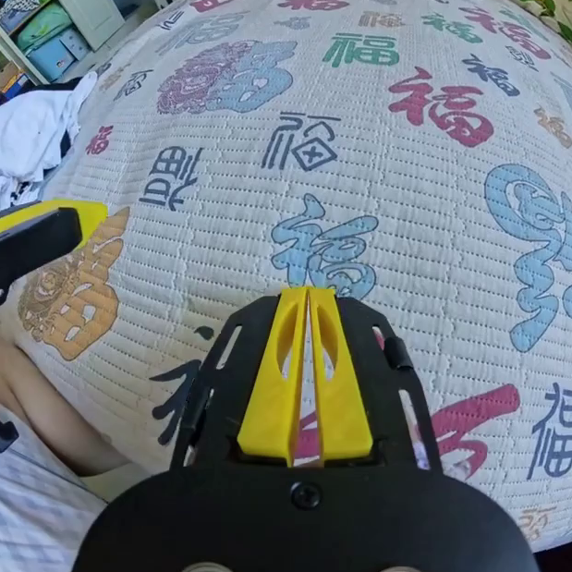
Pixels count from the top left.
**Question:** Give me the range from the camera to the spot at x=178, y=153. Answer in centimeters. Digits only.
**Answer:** 24.9

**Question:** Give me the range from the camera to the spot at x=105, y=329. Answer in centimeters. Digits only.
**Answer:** 21.8

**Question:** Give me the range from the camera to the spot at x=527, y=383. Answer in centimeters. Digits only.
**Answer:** 14.1

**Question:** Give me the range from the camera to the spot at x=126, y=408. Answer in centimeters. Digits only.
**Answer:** 19.1

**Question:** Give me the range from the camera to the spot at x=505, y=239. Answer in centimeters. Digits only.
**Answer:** 16.9

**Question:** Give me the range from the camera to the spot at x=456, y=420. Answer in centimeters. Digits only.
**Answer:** 15.0

